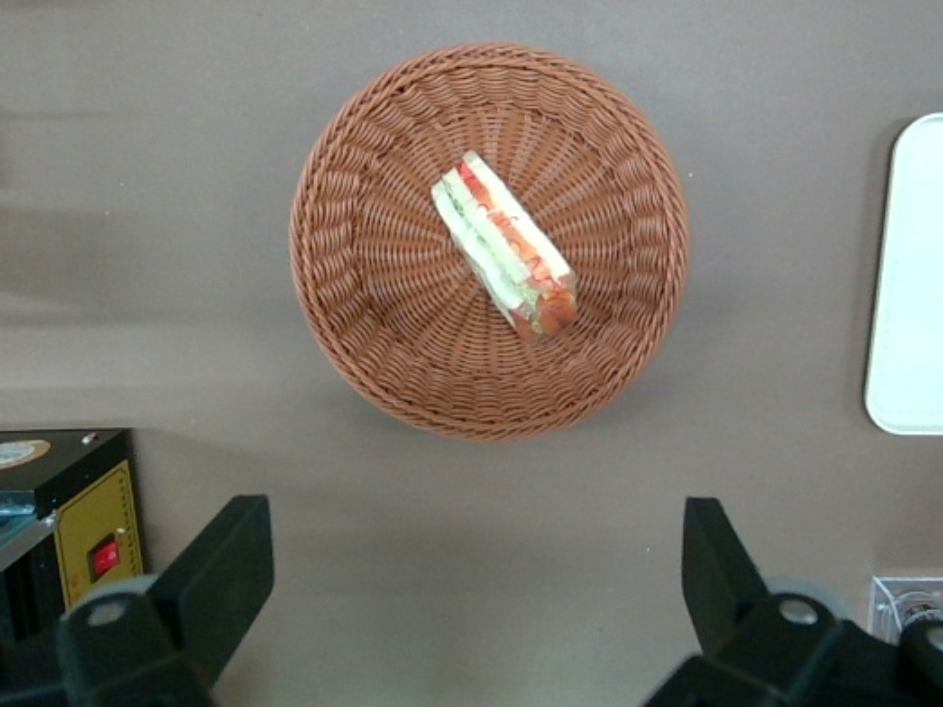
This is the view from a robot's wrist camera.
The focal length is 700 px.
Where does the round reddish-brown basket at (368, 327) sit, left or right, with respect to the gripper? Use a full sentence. From the hand's current position, the round reddish-brown basket at (368, 327) is to the left.
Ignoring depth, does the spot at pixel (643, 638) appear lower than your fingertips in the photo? Yes.
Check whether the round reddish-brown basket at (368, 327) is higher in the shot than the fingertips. Yes.
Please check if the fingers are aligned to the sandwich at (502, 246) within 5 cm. yes
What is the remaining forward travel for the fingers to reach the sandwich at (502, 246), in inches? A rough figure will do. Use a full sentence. The forward distance from the fingertips along the tool axis to the sandwich at (502, 246) is 12 in.
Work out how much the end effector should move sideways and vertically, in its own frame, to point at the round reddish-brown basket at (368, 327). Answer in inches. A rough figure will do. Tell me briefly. It's 5 in left and 2 in down.
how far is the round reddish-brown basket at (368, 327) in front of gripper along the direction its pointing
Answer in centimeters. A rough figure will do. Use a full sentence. For the fingertips to be even with the round reddish-brown basket at (368, 327), the arm must advance 39 cm.
